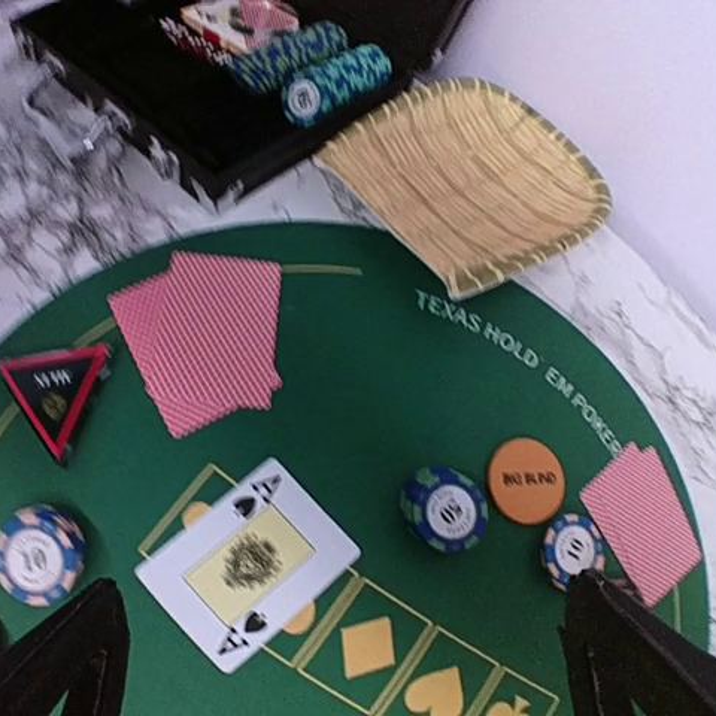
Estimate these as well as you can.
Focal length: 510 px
The pink-red-backed card deck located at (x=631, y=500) vs. the straw basket located at (x=466, y=172): which is farther from the gripper fingertips?
the straw basket
In the camera image, which side of the gripper is the orange disc on: left or right?
right
Getting the black-red triangle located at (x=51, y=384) to the orange disc means moving it which way on screen, right or left?
right
With respect to the camera, is the straw basket located at (x=466, y=172) moved farther or closer when it's brought to the black-red triangle?
closer
To get to the straw basket located at (x=466, y=172), does the black-red triangle need to travel up or down in the frame?
up
